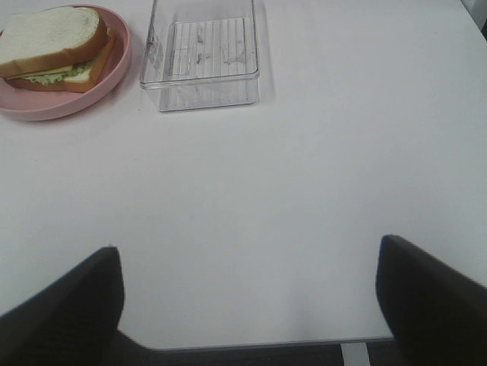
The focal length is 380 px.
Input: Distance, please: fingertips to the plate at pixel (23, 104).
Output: 449 mm
